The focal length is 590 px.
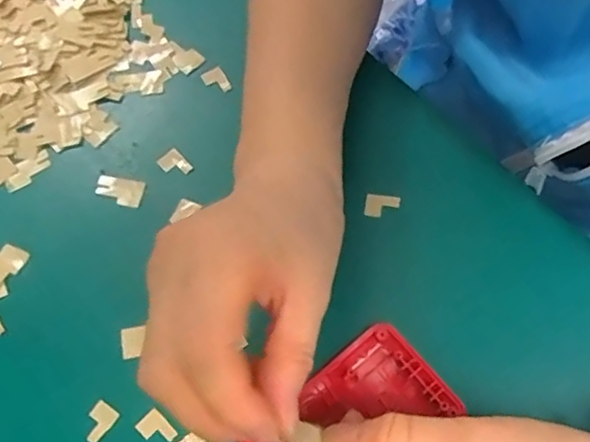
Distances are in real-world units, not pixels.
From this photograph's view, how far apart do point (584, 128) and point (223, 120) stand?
0.204 m

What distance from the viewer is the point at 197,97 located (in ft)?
1.191

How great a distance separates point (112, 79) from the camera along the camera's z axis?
37.4 centimetres

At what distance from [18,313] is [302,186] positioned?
186 millimetres

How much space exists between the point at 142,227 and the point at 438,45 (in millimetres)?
250

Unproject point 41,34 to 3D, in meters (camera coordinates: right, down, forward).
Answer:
(-0.151, -0.112, 0.386)

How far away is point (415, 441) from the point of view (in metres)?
0.193

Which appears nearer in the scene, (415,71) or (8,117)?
(8,117)

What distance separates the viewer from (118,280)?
1.077ft

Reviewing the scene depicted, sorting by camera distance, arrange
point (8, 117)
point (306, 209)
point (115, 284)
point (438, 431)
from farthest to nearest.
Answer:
point (8, 117) → point (115, 284) → point (306, 209) → point (438, 431)

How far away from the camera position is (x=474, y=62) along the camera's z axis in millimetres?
310

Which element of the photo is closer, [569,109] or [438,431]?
[438,431]

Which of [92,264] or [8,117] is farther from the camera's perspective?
[8,117]

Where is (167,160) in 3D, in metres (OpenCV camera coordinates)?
(-0.071, -0.034, 0.349)

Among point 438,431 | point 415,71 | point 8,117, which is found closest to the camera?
point 438,431

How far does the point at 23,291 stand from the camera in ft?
1.083

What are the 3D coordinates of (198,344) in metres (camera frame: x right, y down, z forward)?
(-0.028, 0.037, 0.178)

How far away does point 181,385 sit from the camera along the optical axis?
0.181 m

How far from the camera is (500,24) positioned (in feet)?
1.082

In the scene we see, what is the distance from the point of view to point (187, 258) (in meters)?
0.197

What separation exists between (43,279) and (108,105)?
0.355ft

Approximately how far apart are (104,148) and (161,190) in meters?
0.045

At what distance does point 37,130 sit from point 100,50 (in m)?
0.062
